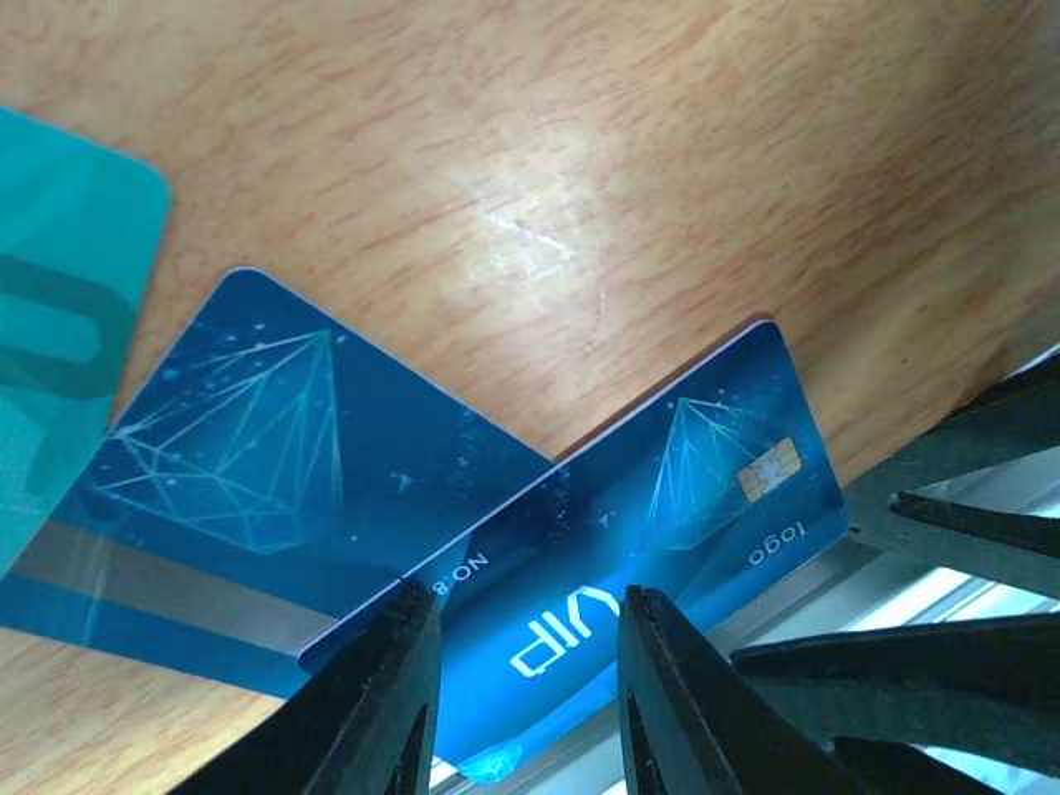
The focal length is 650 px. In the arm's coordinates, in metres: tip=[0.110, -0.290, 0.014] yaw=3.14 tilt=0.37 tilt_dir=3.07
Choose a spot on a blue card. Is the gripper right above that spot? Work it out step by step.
Blue card: at (285, 464)
Going straight down, the gripper lands at: (512, 589)
Error right in the image ≈ -0.029 m
Error up in the image ≈ 0.029 m
Image right, in the arm's axes = (cos(yaw), sin(yaw)) = (cos(3.14), sin(3.14)) = (-1.000, 0.002)
Image up, in the arm's axes = (-sin(yaw), cos(yaw)) = (-0.002, -1.000)
Move = error right · image right + error up · image up = -0.029 · (-1.000, 0.002) + 0.029 · (-0.002, -1.000) = (0.029, -0.029) m
New position = tip + move = (0.110, -0.290) + (0.029, -0.029) = (0.139, -0.319) m
Length of the move = √(0.029² + (-0.029)²) = 0.041 m
Lined up (within 0.02 m)? 0.041 ≥ 0.02, so no
